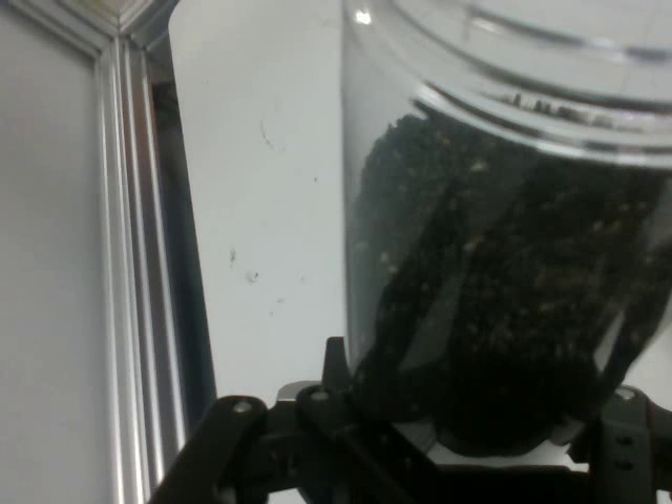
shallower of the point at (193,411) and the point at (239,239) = point at (239,239)
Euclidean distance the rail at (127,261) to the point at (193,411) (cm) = 19.0
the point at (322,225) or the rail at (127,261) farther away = rail at (127,261)
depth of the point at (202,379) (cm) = 70.5
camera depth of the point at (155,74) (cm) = 97.5
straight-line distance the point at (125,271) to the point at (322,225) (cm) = 31.8
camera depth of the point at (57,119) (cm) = 82.4
